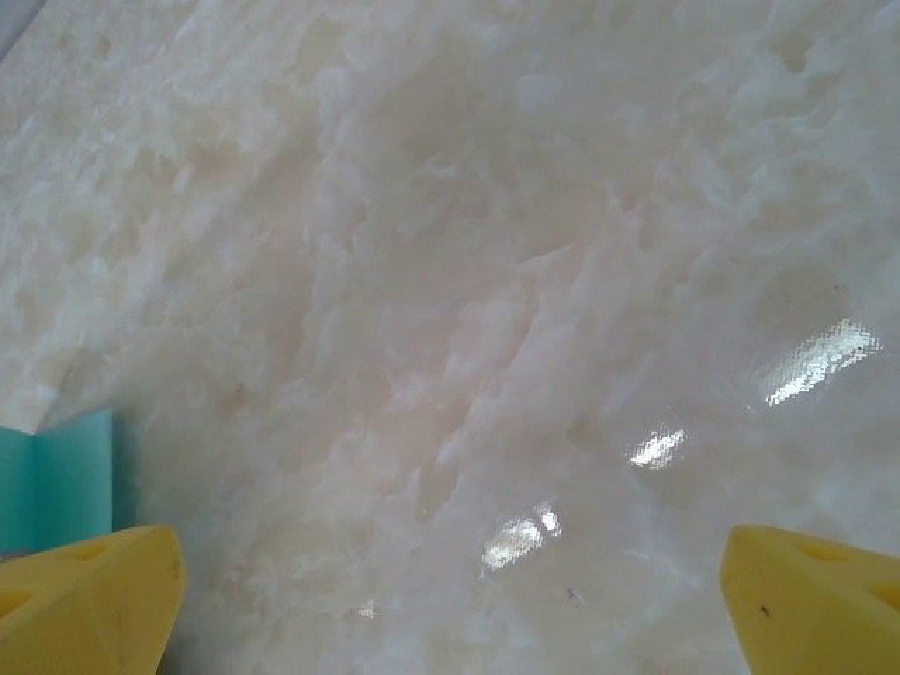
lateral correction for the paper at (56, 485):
left
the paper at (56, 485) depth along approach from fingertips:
16.9 centimeters
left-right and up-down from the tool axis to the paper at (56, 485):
left by 21.6 centimeters, down by 12.9 centimeters
